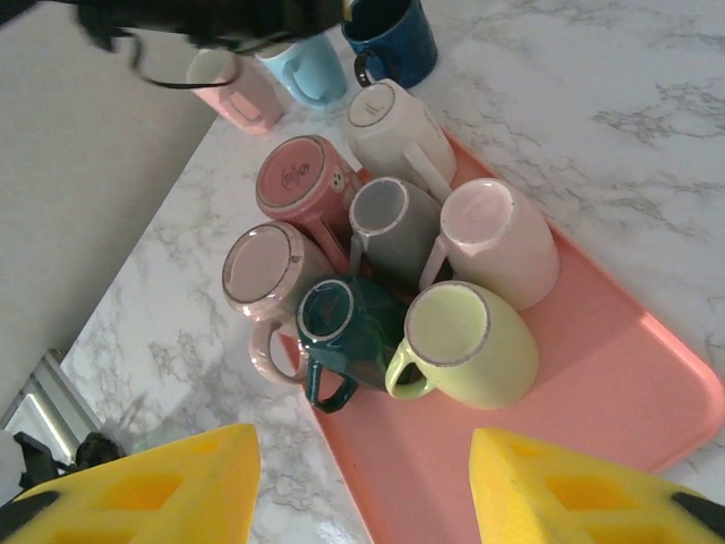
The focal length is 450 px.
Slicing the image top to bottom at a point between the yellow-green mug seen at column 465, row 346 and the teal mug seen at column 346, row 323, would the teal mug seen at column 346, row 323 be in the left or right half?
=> left
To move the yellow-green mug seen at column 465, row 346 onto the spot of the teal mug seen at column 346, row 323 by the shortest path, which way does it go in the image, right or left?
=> left
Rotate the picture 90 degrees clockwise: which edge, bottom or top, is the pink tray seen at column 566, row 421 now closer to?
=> bottom
